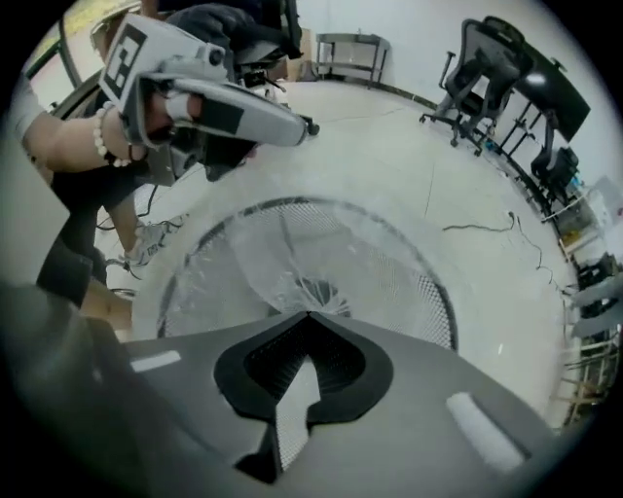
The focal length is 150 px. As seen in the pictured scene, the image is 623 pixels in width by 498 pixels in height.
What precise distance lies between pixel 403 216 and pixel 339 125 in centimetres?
71.9

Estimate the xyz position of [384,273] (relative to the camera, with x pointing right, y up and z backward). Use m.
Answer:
(0.193, -0.078, -0.360)

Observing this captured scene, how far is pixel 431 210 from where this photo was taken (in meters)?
0.454

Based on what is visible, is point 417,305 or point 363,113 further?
point 363,113

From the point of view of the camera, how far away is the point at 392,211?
1.472 feet

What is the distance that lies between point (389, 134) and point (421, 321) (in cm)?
100.8

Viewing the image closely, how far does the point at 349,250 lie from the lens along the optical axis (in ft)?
1.287

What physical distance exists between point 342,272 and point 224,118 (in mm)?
362

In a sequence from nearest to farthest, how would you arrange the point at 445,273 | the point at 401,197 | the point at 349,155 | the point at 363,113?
the point at 445,273, the point at 401,197, the point at 349,155, the point at 363,113

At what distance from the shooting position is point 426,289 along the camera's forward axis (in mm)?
334

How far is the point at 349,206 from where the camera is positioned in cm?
46.0

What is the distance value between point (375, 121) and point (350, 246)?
3.467 feet

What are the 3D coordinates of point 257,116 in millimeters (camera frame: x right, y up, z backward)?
(-38, 92, -82)

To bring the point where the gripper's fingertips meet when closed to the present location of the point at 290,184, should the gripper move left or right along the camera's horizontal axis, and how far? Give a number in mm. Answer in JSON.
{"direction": "left", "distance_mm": 66}

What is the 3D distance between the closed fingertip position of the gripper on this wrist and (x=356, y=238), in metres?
0.339

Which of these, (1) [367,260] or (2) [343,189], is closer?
(1) [367,260]

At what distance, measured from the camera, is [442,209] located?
45.9 cm

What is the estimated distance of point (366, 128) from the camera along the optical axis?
746mm

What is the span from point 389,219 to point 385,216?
16 millimetres

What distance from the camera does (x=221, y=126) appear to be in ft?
0.268

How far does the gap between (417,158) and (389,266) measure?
26.58 inches

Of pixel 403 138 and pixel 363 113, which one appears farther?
pixel 363 113

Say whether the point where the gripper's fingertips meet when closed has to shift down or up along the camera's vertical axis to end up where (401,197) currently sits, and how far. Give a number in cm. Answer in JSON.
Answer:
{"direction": "up", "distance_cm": 22.4}

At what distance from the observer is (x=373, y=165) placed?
0.560 metres

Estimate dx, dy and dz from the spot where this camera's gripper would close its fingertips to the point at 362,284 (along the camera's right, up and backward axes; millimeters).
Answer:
(137, -48, -244)

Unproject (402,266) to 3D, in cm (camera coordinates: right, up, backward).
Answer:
(25.4, -6.3, -36.6)

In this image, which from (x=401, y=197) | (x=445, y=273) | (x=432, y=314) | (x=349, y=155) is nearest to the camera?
(x=432, y=314)
